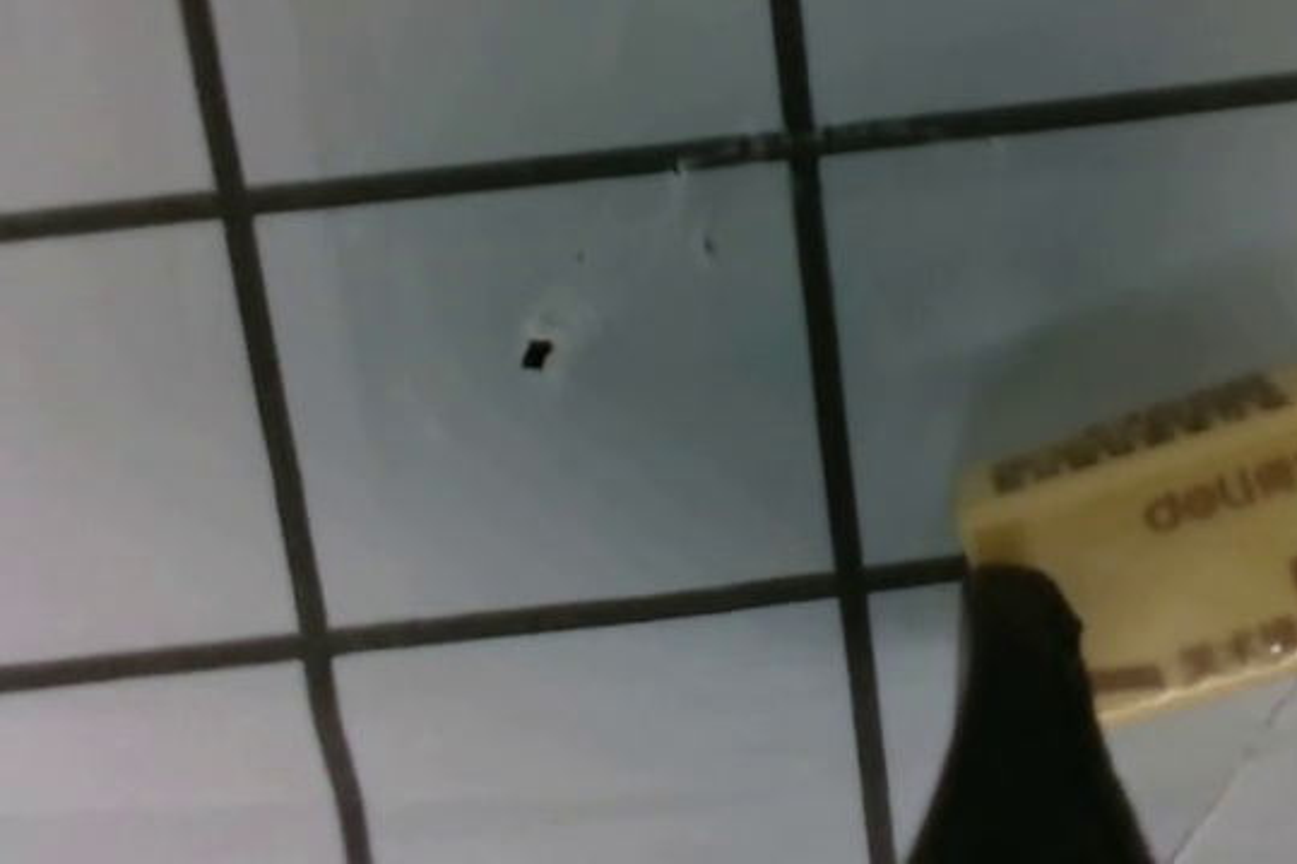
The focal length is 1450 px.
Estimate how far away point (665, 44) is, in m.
0.121
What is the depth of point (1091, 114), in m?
0.122
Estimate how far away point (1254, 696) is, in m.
0.132
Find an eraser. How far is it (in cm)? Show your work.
Location: (1216, 537)
Edge pixels: (1140, 412), (1228, 690)
Span in pixels = sqrt((1228 - 1140)**2 + (690 - 412)**2) = 292 px
Real span ~ 2.3 cm
Depth = focal length * real span / span in pixels = 1450 * 2.3 / 292 = 11.4 cm
